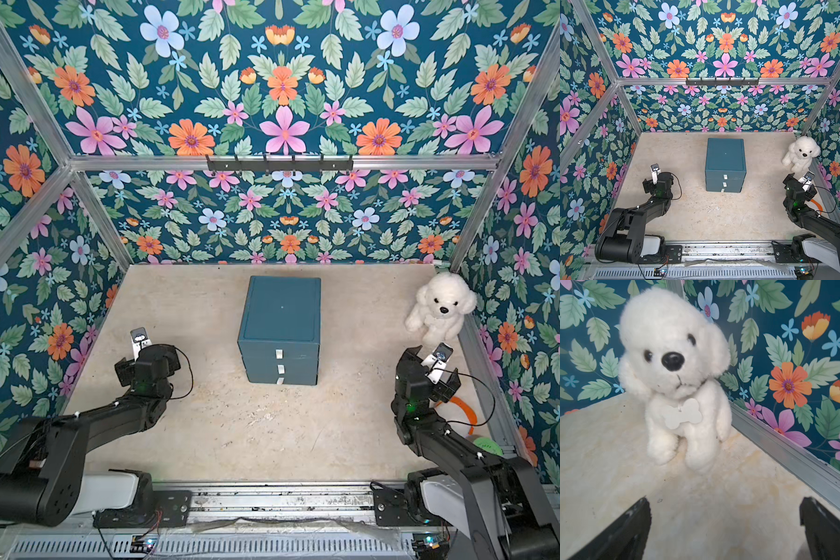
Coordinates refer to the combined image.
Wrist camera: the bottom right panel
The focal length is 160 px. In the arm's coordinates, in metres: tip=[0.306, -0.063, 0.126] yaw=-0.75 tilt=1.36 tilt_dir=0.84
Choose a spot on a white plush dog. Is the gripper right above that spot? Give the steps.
White plush dog: at (678, 377)
Where the gripper would land: (730, 559)
Offset right in the image ~ -0.046 m
Offset up in the image ~ 0.117 m
Image right, in the arm's axes = (cos(yaw), sin(yaw)) = (cos(-0.75), sin(-0.75)) = (0.732, -0.682)
Image up, in the arm's axes = (-sin(yaw), cos(yaw)) = (0.682, 0.732)
Move = offset right * image right + offset up * image up = -0.046 * (0.732, -0.682) + 0.117 * (0.682, 0.732) = (0.046, 0.117) m
Target = tip + move = (0.306, -0.063) + (0.046, 0.117) = (0.352, 0.054) m
Distance to move = sqrt(0.046**2 + 0.117**2) = 0.126 m
Lined up (within 0.02 m)? 0.126 >= 0.02, so no
